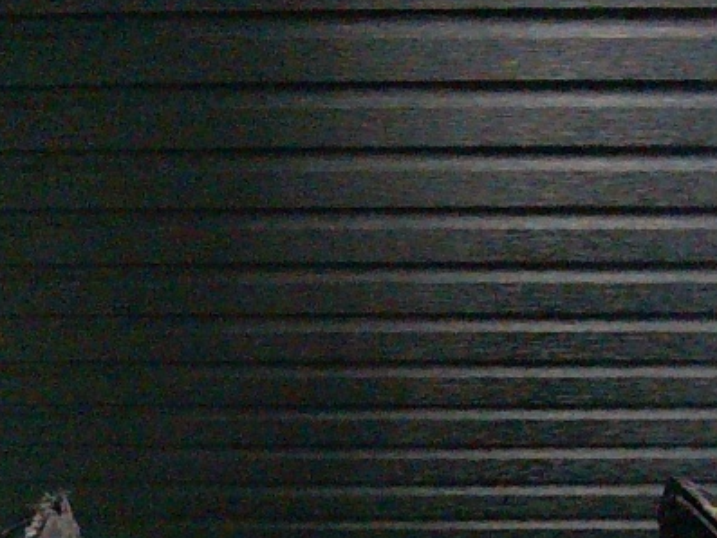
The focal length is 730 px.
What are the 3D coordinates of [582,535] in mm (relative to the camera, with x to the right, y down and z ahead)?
(108, 129, 349)

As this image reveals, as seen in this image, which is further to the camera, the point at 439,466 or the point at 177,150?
the point at 439,466

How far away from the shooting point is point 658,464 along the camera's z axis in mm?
332

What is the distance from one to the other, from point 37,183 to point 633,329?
23.8 cm

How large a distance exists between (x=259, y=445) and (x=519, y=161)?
0.161 metres

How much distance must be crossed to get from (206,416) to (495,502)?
142 mm

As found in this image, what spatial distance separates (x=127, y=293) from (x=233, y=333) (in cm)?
4.5

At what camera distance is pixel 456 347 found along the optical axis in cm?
30.0

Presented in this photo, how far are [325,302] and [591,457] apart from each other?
143 mm

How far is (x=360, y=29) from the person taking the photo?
0.247 meters

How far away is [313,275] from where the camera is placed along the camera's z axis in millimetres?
281

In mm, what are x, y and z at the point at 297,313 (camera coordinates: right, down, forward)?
(-25, 18, 289)

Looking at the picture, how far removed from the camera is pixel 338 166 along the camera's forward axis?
264 millimetres

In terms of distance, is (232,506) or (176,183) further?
(232,506)

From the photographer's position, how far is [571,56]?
256 millimetres

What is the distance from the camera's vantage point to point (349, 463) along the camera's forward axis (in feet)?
1.064

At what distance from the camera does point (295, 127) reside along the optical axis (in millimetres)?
258

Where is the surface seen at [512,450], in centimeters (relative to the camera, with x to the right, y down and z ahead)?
(6.9, 8.2, 32.6)

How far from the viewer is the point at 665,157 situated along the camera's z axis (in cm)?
27.4

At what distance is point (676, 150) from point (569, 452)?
0.447ft
